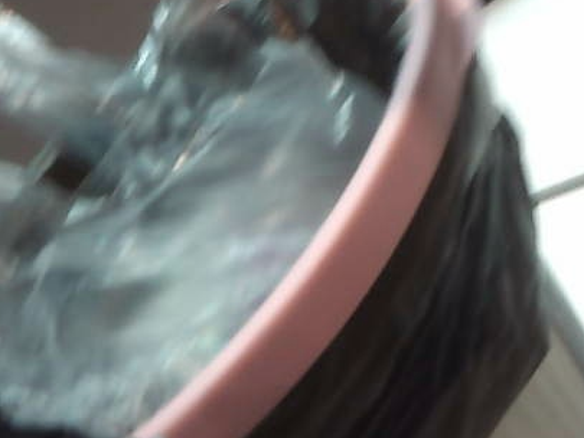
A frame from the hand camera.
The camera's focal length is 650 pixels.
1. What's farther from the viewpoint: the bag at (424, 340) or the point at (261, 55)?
the point at (261, 55)
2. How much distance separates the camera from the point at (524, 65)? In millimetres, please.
580mm
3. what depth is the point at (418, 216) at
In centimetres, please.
13.4cm
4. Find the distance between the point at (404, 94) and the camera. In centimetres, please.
13.7cm
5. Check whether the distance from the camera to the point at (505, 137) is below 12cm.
no
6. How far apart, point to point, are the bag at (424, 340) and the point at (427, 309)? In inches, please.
0.3in
